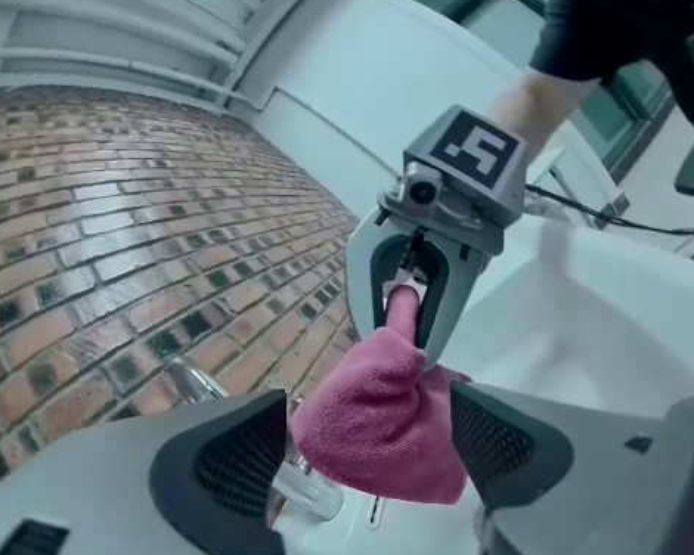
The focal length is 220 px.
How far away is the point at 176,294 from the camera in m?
0.37

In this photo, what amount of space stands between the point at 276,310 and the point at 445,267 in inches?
17.23

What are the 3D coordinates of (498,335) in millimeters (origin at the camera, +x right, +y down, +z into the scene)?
(252, 98, 315)

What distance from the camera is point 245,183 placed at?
0.82m

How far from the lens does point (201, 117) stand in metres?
1.03

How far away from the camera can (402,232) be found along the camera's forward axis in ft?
0.49

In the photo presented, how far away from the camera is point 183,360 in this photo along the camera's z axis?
0.16 meters

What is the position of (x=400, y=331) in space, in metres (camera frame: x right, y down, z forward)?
(0.031, 0.031, 0.123)

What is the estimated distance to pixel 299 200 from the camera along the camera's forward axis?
1042 mm

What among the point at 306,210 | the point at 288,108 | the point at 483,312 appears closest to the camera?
the point at 483,312

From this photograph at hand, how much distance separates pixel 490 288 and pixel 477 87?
1438 mm

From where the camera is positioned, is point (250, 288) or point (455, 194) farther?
point (250, 288)

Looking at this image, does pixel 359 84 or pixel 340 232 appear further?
pixel 359 84

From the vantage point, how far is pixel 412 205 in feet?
0.48

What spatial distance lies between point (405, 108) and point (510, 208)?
1.48 metres

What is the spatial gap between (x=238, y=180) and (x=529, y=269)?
0.96 m

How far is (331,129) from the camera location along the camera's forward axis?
1.36 metres

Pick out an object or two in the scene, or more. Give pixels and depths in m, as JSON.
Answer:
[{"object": "cloth", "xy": [381, 416], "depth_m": 0.092}]
